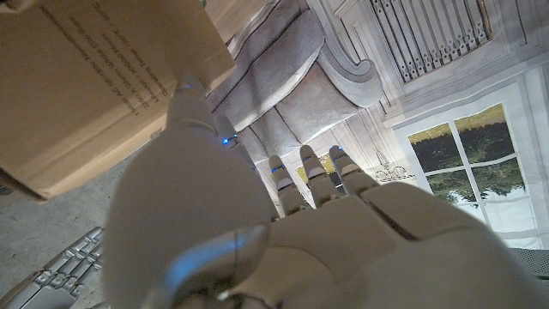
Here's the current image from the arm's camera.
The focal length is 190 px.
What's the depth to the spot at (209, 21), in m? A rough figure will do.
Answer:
0.15
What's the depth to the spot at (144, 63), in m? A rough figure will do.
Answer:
0.14
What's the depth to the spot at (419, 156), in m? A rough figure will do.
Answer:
0.51
